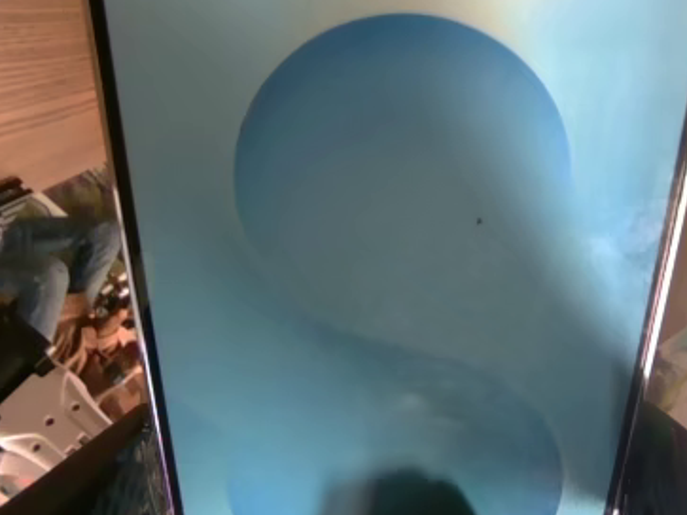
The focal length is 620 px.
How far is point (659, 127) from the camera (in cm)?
7.3
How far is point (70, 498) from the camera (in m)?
0.06
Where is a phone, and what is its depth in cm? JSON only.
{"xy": [404, 46], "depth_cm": 6.9}
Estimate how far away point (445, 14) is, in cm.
6.8
